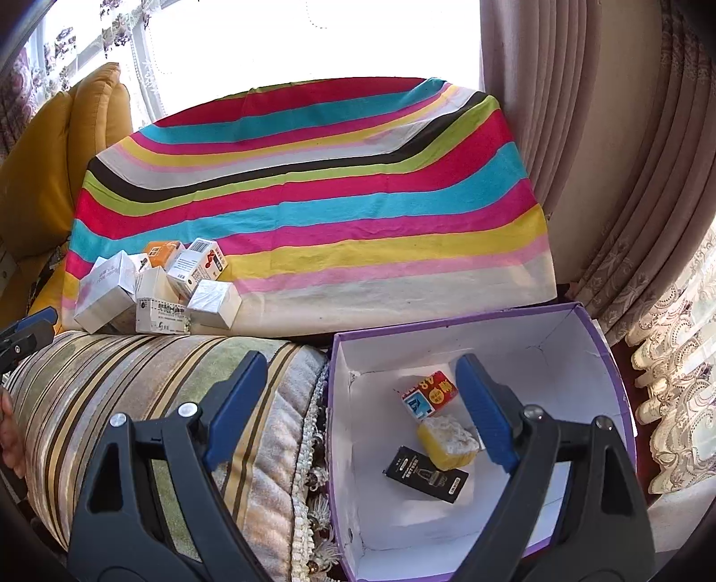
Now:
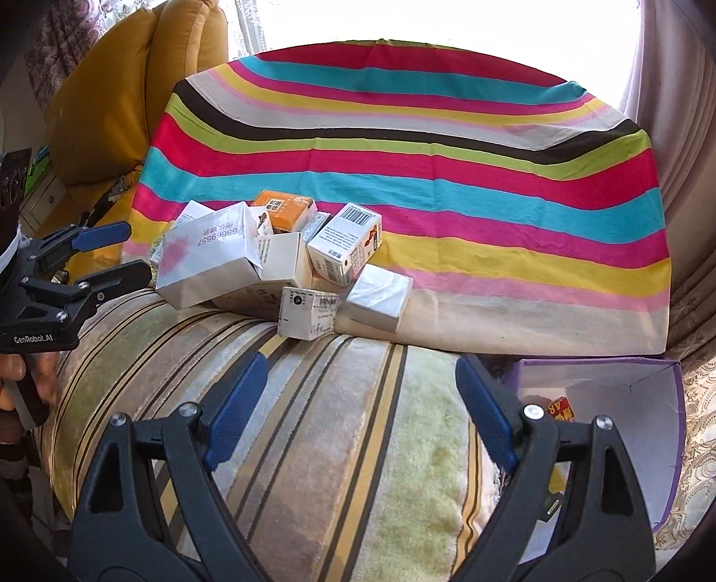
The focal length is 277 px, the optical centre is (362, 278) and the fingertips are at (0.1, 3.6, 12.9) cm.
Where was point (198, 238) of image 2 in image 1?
[96, 280]
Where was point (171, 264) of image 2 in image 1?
[82, 300]
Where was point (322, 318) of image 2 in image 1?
[164, 319]
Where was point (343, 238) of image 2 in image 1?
[187, 264]
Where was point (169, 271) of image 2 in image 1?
[81, 304]
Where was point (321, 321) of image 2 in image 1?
[164, 321]
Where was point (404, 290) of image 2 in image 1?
[223, 293]
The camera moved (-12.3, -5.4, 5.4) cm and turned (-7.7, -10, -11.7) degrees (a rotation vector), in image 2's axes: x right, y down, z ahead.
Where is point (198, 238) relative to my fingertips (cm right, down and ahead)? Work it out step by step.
In image 1: (96, 280)
Lens distortion: too large to triangulate
Depth ≈ 19.3 cm
Right of the camera ≈ -13.2 cm
Down from the camera ≈ -3.2 cm
From the fingertips = (right, down, depth) − fingertips = (-13.2, -3.2, 19.3) − (0.1, 3.6, 12.9) = (-13.3, -6.8, 6.4) cm
Between the fingers? no
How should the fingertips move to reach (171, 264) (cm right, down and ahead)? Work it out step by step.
In image 1: (82, 300)
Lens distortion: too large to triangulate
Depth ≈ 18.4 cm
Right of the camera ≈ -15.4 cm
Down from the camera ≈ -1.1 cm
From the fingertips = (right, down, depth) − fingertips = (-15.4, -1.1, 18.4) − (0.1, 3.6, 12.9) = (-15.5, -4.7, 5.5) cm
Between the fingers? no
